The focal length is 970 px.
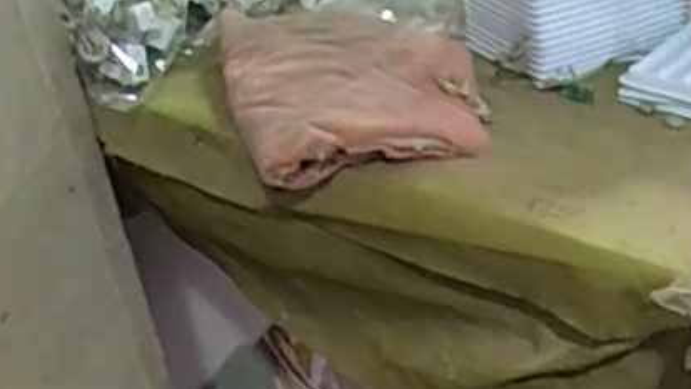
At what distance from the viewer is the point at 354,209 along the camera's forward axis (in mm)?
567

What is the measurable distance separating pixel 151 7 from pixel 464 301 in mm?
302

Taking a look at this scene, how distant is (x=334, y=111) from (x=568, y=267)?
16.5 cm

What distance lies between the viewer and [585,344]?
50.3 cm

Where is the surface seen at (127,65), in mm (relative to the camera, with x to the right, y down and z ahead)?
(-149, -88, 670)

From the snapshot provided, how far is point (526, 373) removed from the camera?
1.786 feet

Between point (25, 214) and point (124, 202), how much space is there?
0.095 metres

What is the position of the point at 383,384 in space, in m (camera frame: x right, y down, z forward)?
(0.025, 0.126, 0.638)

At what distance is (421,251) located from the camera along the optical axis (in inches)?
21.40

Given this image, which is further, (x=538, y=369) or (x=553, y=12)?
(x=553, y=12)

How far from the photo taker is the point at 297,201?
578mm

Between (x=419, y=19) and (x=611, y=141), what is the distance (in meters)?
0.190

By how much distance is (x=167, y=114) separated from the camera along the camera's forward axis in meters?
0.656

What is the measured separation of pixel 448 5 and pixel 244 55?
0.514 feet

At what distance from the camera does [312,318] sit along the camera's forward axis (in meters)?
0.678

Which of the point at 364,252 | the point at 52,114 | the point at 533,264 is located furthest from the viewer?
the point at 52,114

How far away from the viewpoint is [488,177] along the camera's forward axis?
538 millimetres

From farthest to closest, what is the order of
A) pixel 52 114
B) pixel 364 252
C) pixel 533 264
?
1. pixel 52 114
2. pixel 364 252
3. pixel 533 264

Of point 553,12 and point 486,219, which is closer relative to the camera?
point 486,219

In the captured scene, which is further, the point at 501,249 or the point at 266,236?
the point at 266,236

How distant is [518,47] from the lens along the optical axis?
61.7 centimetres

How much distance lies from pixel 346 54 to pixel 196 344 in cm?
54.7

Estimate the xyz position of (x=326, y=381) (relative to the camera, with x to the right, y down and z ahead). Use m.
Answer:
(-0.024, 0.233, 1.206)
